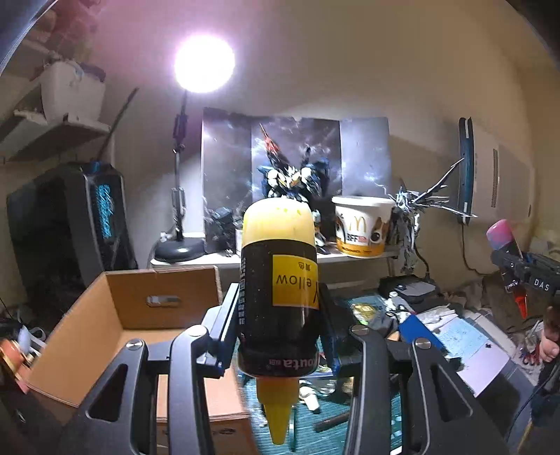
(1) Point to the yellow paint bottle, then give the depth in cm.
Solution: x=278, y=280, 9 cm
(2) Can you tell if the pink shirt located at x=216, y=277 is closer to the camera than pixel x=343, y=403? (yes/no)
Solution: I can't find the pink shirt in this picture.
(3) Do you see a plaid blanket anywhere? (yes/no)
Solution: no
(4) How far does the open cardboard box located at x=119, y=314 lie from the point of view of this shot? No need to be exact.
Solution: 38 cm
